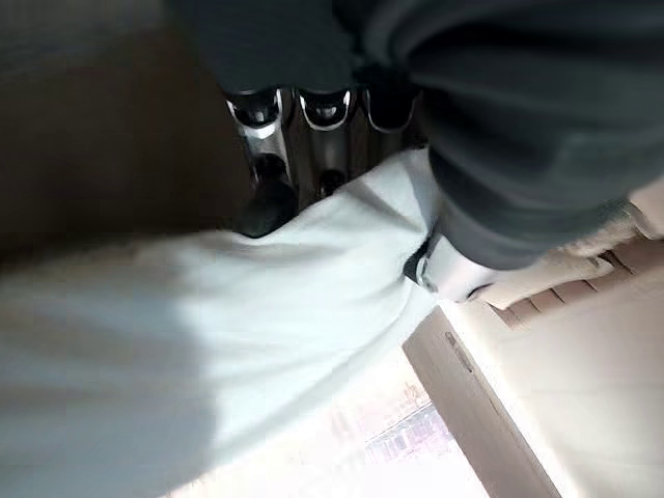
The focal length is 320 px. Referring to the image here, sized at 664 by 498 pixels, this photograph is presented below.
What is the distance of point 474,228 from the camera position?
0.322ft

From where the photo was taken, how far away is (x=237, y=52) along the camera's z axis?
0.255 feet

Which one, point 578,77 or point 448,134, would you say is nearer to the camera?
point 578,77

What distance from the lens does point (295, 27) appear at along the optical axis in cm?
7.1

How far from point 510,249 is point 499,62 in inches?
2.22

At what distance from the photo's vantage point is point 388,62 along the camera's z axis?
0.07m

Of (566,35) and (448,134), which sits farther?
(448,134)

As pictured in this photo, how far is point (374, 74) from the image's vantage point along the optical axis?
77 millimetres

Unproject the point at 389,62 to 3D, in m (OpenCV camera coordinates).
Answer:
(0.011, -0.045, 0.072)

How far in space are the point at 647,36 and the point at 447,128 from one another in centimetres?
3.4

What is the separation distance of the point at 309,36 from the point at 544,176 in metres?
0.06

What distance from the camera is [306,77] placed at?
80 millimetres

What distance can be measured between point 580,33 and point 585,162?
22 millimetres

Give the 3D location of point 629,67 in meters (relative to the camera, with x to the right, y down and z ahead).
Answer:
(0.045, -0.031, 0.050)

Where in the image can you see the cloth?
(260,301)

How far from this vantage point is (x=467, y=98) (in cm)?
6.7

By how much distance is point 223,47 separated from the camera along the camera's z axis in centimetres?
7.6
